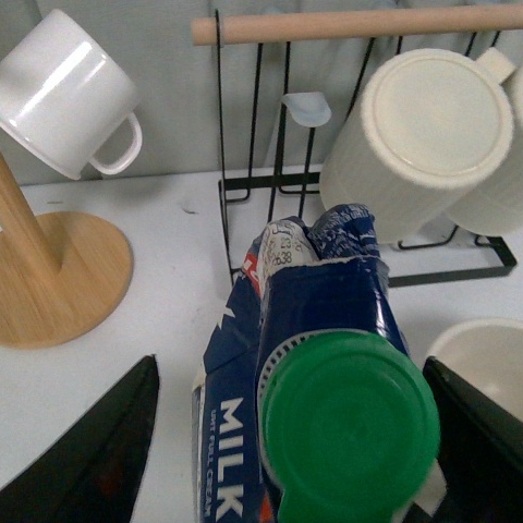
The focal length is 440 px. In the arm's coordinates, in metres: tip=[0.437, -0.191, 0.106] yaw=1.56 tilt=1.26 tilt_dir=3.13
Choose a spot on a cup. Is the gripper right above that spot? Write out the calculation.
Cup: pixel (59, 95)
Where the gripper would land: (279, 359)
Offset right in the image: about -0.105 m
Offset up in the image: about 0.165 m
Image right, in the arm's axes = (cos(yaw), sin(yaw)) = (cos(1.56), sin(1.56)) = (0.011, 1.000)
Image up, in the arm's axes = (-sin(yaw), cos(yaw)) = (-1.000, 0.011)
Move = offset right * image right + offset up * image up = -0.105 * (0.011, 1.000) + 0.165 * (-1.000, 0.011) = (-0.166, -0.103) m
New position = tip + move = (0.437, -0.191) + (-0.166, -0.103) = (0.271, -0.294) m
Length of the move = sqrt((-0.166)^2 + (-0.103)^2) = 0.195 m
Lined up (within 0.02 m)? 0.195 >= 0.02, so no
